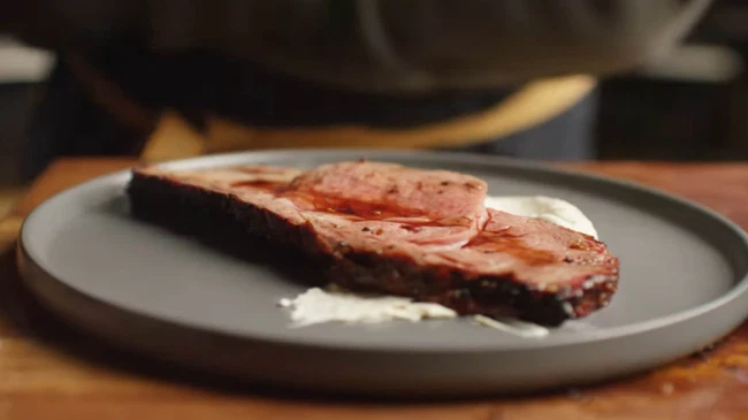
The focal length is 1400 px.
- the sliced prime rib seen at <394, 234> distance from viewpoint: 20 inches
